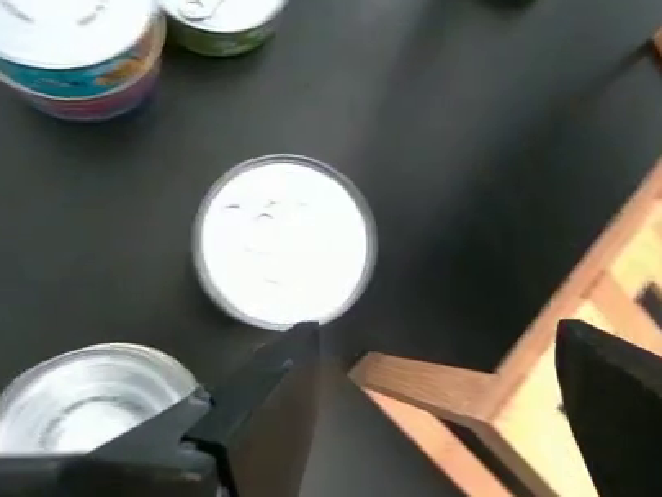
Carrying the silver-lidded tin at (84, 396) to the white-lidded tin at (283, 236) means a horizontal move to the right in the frame.
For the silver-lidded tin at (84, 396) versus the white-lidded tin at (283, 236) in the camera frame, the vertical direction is down.
